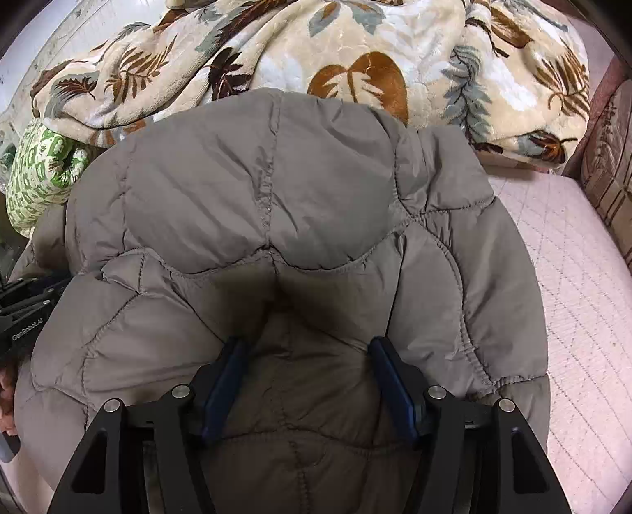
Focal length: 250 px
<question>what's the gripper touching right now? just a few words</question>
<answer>a puffy grey-brown quilted fabric item</answer>
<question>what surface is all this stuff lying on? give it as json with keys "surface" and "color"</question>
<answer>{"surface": "quilted fabric cover, like on a bed or sofa", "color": "pale pink"}</answer>
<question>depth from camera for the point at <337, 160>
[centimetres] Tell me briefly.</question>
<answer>From the viewpoint of this photo, the point at <337, 160> is 11.3 cm away.</answer>
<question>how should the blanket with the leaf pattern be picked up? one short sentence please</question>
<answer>pinch a loose fold of it and lift slowly so it doesn't snag or drag other things along.</answer>
